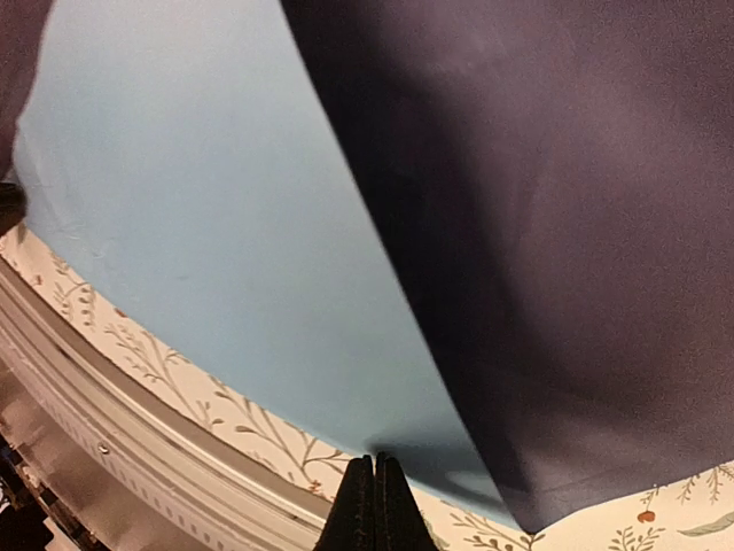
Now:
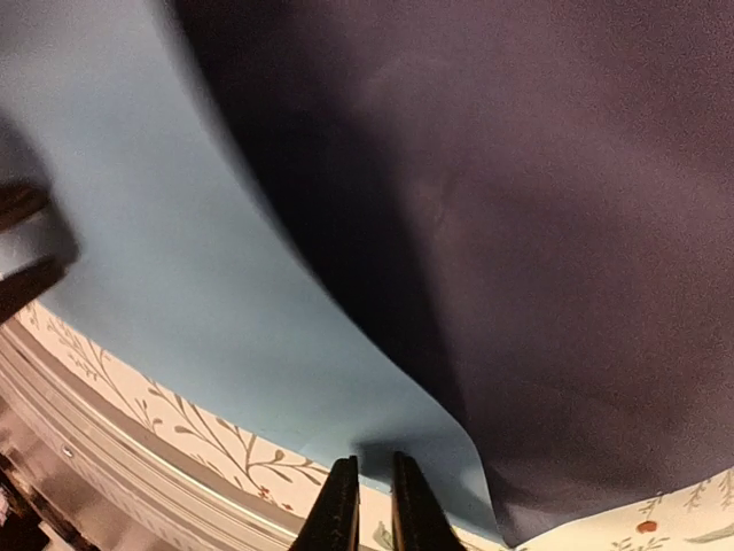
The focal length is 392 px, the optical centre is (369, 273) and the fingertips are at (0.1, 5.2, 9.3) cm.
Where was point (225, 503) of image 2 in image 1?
[269, 496]
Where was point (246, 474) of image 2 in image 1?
[301, 469]
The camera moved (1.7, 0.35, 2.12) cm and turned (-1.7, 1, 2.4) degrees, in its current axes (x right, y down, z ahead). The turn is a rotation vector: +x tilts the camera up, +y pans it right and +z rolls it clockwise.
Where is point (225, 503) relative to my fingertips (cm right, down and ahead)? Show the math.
Same point in image 1: (269, 496)
Lens distortion: too large to triangulate
Depth by eye ~ 13.8 cm
Right of the camera ~ -6.1 cm
Down from the camera ~ 9.7 cm
Offset = (right, down, depth) - fingertips = (-6.1, 9.7, 13.8) - (0.1, 5.2, 9.3) = (-6.2, 4.5, 4.5) cm
Between the fingers? no
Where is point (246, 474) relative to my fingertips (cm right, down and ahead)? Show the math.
Same point in image 1: (301, 469)
Lens distortion: too large to triangulate
Depth by eye ~ 12.1 cm
Right of the camera ~ -4.3 cm
Down from the camera ~ 7.1 cm
Offset = (right, down, depth) - fingertips = (-4.3, 7.1, 12.1) - (0.1, 5.2, 9.3) = (-4.4, 1.9, 2.8) cm
Between the fingers? no
